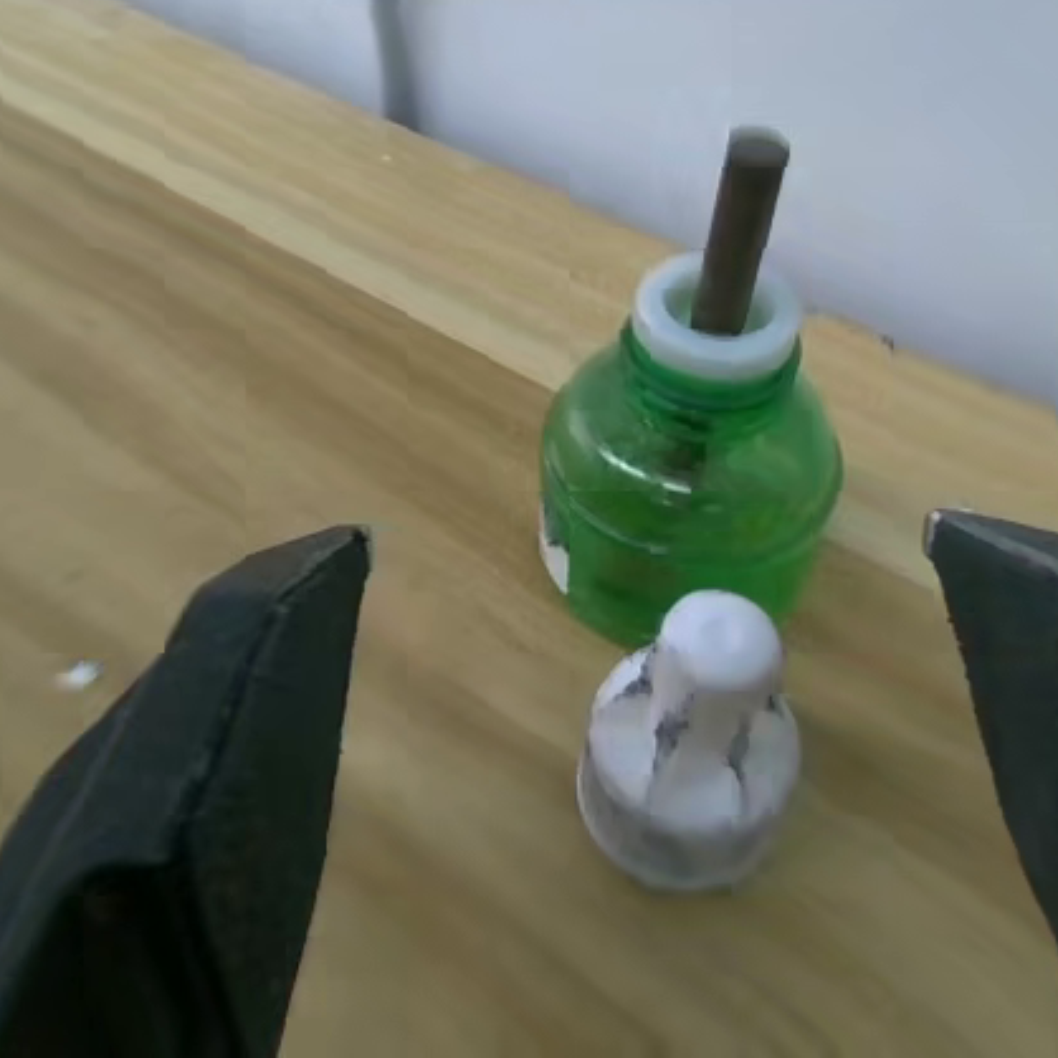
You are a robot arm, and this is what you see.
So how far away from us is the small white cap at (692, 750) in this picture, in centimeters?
About 11.3cm from the camera.
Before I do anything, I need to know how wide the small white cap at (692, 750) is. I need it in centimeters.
My estimate is 2.6cm.
